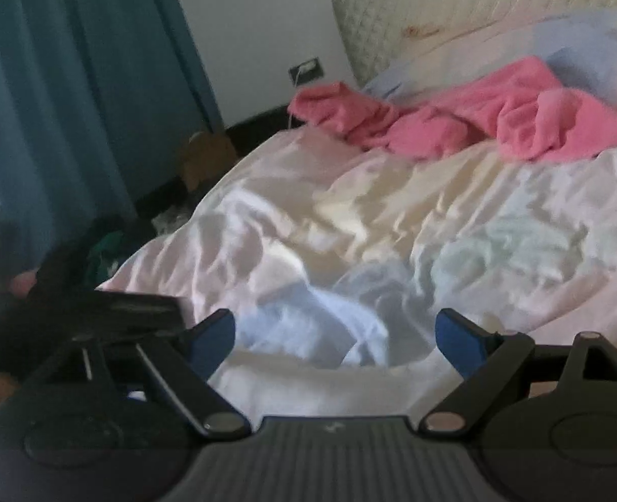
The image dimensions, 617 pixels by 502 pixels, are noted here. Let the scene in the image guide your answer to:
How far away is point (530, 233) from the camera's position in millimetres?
317

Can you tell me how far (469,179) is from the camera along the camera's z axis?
1.586 ft

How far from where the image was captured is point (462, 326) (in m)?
0.109

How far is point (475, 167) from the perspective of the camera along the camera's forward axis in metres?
0.494

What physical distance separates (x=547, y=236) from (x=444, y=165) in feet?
0.884

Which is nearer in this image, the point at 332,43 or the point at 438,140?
the point at 438,140

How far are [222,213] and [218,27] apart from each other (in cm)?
132.4

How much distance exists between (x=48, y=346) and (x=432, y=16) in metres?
1.084

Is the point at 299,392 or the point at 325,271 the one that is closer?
the point at 299,392

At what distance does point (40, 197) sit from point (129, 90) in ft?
1.976

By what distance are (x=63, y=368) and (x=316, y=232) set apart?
440 millimetres

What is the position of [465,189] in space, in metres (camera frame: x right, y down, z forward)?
(0.209, -0.081, 0.469)

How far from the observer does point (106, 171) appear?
138.3cm

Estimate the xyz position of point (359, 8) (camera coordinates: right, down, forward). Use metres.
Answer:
(0.143, -0.733, 0.968)

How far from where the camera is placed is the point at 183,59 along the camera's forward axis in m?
1.572

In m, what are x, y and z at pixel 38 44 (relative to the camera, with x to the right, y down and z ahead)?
(-1.172, -0.845, 1.112)

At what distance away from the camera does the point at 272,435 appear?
56mm

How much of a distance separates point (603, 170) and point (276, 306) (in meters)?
0.386

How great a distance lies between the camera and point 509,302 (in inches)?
10.64

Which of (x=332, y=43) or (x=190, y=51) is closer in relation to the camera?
(x=332, y=43)

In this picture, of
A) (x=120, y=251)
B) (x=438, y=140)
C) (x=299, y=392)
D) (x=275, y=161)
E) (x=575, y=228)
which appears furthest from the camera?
(x=120, y=251)

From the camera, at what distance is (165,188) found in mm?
1534

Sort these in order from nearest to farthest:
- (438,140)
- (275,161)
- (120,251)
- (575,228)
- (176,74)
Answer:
(575,228) → (438,140) → (275,161) → (120,251) → (176,74)
